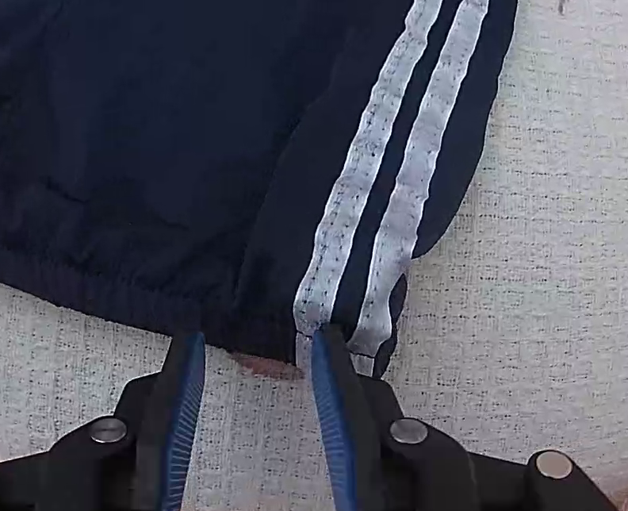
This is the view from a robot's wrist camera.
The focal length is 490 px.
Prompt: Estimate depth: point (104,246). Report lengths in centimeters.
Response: It's 14.7 centimeters away.

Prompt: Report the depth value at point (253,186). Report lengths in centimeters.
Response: 15.4 centimeters.

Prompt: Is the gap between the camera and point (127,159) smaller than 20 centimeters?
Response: yes

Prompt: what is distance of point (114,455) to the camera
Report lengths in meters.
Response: 0.069 meters.

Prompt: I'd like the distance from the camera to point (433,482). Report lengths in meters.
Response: Depth: 0.068 meters.

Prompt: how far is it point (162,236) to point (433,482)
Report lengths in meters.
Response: They're about 0.113 meters apart.

